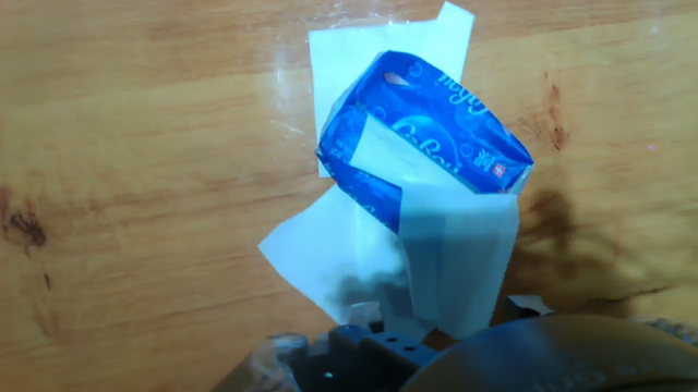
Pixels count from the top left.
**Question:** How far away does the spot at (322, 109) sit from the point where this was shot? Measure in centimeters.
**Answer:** 40.0 cm

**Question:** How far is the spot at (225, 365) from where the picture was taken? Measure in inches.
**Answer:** 16.9 in

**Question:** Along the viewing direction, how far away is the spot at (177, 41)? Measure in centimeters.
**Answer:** 39.7 cm

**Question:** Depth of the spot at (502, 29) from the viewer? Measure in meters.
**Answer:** 0.388 m

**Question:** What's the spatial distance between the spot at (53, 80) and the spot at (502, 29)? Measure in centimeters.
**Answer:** 36.3 cm

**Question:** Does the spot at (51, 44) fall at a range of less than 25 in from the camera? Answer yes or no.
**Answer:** Yes

